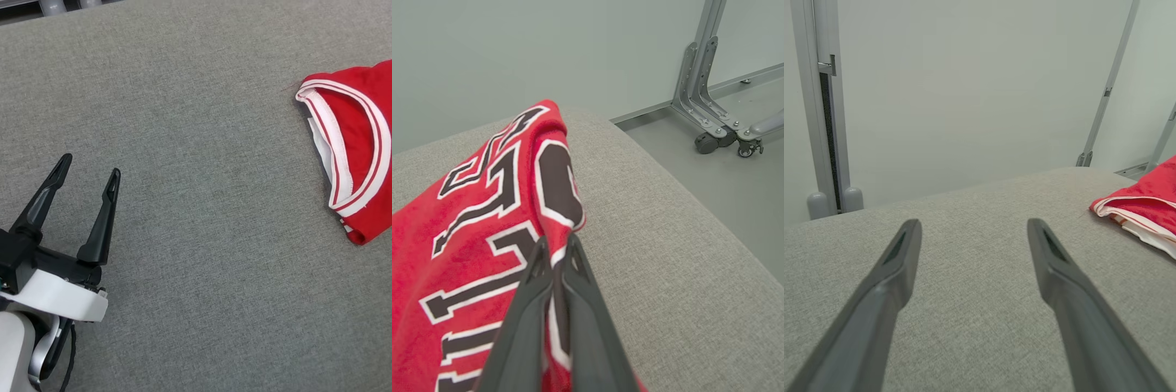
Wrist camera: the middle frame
- range to the point at (475, 84): 22.5 in
- depth of the point at (413, 89): 19.8 in
- the point at (516, 89) depth (from camera): 25.0 in
- depth reading for the point at (443, 50): 19.3 in
